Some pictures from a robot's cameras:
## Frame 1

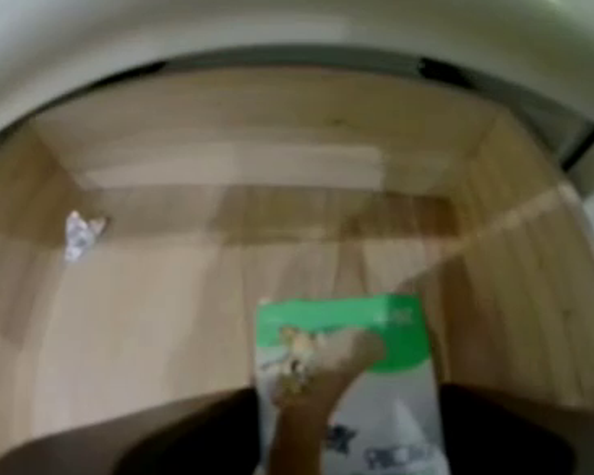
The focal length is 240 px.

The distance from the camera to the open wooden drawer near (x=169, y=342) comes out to 114mm.
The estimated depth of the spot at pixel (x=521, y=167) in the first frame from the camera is 82mm.
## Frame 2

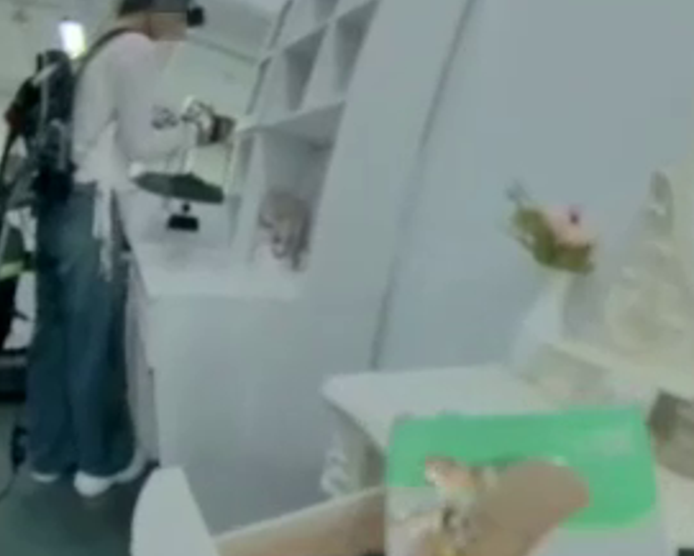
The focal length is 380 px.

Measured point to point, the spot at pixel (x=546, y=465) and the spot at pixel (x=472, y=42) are 1189mm apart.
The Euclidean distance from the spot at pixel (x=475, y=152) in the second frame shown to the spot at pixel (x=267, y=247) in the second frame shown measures 821mm.
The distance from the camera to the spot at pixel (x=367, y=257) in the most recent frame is 1072mm.
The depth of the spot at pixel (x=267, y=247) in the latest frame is 1471mm.
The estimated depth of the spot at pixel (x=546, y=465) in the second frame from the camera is 72mm.
